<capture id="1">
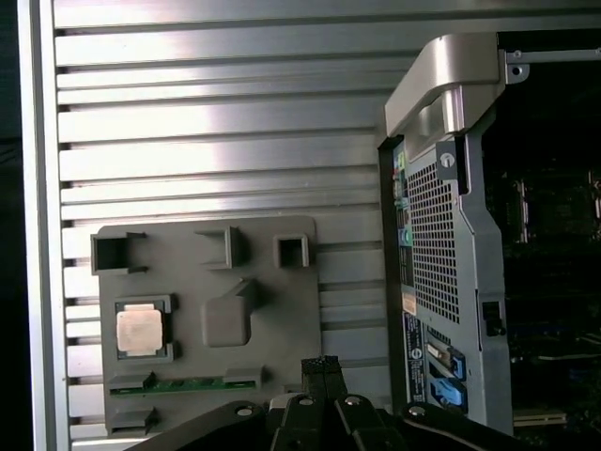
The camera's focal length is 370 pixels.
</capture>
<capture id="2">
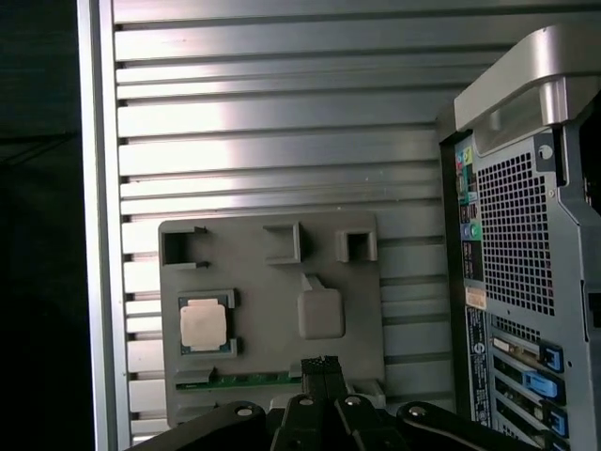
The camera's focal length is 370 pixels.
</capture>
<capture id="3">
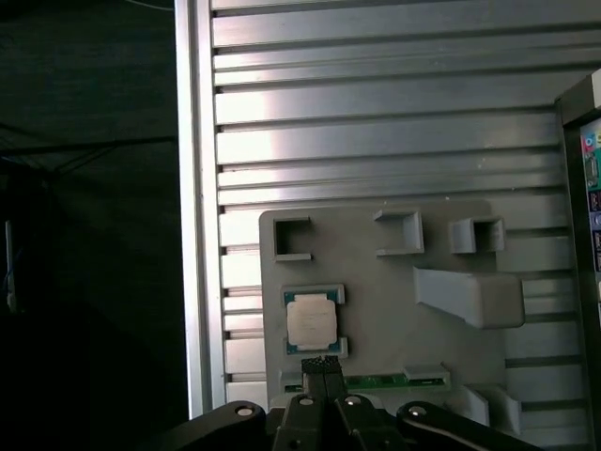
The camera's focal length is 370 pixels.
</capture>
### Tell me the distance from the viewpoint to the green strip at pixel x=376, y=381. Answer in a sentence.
The depth of the green strip at pixel x=376, y=381 is 32.6 cm.

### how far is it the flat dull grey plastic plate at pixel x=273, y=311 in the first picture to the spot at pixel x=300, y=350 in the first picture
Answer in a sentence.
The segment joining the flat dull grey plastic plate at pixel x=273, y=311 in the first picture and the spot at pixel x=300, y=350 in the first picture has a length of 4.8 cm.

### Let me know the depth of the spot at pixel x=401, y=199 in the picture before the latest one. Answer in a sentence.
The camera depth at the spot at pixel x=401, y=199 in the picture before the latest one is 38.4 cm.

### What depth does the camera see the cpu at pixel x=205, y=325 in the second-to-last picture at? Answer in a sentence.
The z-distance from the camera to the cpu at pixel x=205, y=325 in the second-to-last picture is 35.5 cm.

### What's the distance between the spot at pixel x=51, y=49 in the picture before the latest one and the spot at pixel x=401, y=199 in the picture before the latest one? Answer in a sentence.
The real-world distance between the spot at pixel x=51, y=49 in the picture before the latest one and the spot at pixel x=401, y=199 in the picture before the latest one is approximately 140.7 cm.

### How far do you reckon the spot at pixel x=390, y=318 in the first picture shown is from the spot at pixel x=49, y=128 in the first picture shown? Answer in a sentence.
The spot at pixel x=390, y=318 in the first picture shown and the spot at pixel x=49, y=128 in the first picture shown are 39.7 cm apart.

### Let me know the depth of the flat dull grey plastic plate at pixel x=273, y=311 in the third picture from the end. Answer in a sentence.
The z-distance from the camera to the flat dull grey plastic plate at pixel x=273, y=311 in the third picture from the end is 37.4 cm.

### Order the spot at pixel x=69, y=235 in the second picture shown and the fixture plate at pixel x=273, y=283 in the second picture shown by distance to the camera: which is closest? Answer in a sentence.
Between the spot at pixel x=69, y=235 in the second picture shown and the fixture plate at pixel x=273, y=283 in the second picture shown, the one closer to the camera is the fixture plate at pixel x=273, y=283 in the second picture shown.

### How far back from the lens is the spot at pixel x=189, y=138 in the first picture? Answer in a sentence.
The spot at pixel x=189, y=138 in the first picture is at a depth of 38.4 cm.

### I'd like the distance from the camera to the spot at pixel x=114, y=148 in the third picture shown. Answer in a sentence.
The spot at pixel x=114, y=148 in the third picture shown lies at roughly 118.1 cm from the camera.

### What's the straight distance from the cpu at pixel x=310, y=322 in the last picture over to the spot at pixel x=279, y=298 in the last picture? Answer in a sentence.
Taking depth into account, the cpu at pixel x=310, y=322 in the last picture and the spot at pixel x=279, y=298 in the last picture are 3.8 cm apart.

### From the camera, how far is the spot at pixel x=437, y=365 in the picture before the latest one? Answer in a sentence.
The spot at pixel x=437, y=365 in the picture before the latest one has a depth from the camera of 37.7 cm.

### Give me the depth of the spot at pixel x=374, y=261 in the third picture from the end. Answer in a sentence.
The spot at pixel x=374, y=261 in the third picture from the end sits 38.3 cm from the camera.

